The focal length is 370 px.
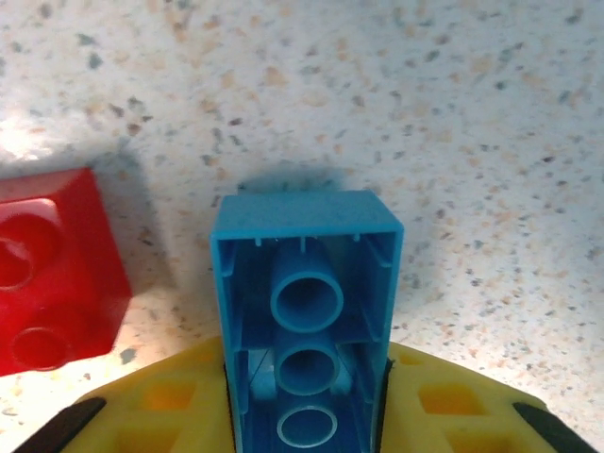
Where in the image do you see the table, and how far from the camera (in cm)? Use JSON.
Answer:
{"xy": [472, 113], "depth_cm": 8.5}

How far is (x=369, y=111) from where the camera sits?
0.08 m

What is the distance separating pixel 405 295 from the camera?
0.10 m

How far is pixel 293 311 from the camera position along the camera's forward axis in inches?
2.80

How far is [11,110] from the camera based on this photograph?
6.6 cm

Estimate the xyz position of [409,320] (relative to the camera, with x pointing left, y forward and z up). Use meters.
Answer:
(-0.031, 0.105, -0.027)

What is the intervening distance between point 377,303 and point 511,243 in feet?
0.18

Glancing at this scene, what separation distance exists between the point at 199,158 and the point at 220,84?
0.01 m

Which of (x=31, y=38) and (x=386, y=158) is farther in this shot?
(x=386, y=158)

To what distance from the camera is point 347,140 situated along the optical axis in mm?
81

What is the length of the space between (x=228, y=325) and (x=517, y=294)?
0.09 metres

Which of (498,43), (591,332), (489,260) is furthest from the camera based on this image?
(591,332)

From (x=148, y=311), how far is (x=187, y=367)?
21 mm

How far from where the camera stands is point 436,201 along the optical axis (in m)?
0.09

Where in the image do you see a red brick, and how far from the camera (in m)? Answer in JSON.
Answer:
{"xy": [52, 274], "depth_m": 0.060}

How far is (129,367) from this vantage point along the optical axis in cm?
9.2

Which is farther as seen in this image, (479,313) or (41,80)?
(479,313)

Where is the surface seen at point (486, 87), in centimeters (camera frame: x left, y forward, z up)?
(-4.2, 8.4, 3.2)

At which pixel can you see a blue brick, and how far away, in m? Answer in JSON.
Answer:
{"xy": [304, 274], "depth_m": 0.064}

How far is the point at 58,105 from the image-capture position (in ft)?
0.22
